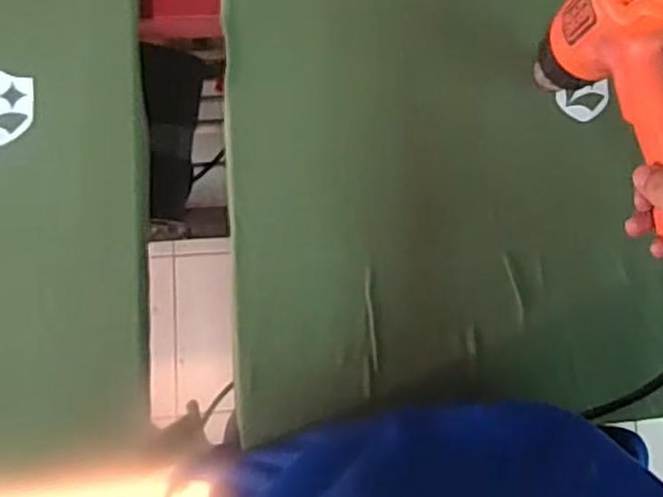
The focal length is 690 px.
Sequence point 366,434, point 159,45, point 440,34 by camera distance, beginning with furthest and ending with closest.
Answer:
point 159,45, point 440,34, point 366,434

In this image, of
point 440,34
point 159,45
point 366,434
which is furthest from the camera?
point 159,45

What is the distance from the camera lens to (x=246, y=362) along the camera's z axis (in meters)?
0.598

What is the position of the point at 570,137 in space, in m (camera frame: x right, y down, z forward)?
(0.210, -0.097, 0.573)

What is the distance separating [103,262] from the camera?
0.604 metres

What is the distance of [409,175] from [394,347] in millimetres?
143

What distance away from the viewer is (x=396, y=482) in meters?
0.409

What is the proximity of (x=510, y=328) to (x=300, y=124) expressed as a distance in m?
0.246

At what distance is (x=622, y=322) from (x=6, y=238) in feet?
1.655

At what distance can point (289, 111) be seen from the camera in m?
0.587

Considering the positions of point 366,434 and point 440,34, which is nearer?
point 366,434

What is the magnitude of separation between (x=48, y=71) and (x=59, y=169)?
0.079 m

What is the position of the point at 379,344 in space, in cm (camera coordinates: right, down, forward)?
(4.4, 7.8, 59.0)

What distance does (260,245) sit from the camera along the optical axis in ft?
1.948

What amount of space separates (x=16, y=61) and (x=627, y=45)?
47.3 centimetres

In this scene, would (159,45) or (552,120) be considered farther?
(159,45)

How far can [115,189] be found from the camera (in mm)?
599

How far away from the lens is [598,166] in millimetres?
571

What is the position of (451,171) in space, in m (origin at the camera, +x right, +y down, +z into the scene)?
(0.104, -0.066, 0.577)

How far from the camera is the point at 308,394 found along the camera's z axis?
59.4 centimetres

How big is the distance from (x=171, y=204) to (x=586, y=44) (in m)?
0.784

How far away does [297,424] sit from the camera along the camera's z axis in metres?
0.596

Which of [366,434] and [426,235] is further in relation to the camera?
[426,235]
